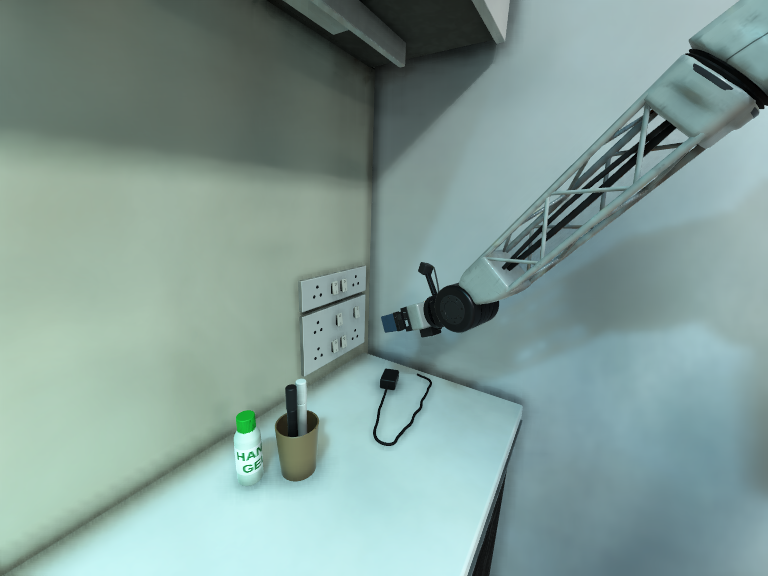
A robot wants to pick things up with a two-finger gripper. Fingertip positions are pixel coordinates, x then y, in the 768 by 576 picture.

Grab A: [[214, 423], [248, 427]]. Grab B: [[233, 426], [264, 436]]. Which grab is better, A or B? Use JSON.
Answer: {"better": "B", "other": "finger_hits_object"}

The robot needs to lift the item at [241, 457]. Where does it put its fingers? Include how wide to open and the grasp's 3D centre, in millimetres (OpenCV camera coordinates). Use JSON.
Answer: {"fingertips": [[228, 438], [265, 429]], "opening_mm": 55, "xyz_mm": [-217, 232, 504]}

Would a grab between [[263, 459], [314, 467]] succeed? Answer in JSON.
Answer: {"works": false, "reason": "slips"}

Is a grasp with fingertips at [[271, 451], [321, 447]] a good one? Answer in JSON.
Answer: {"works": true}

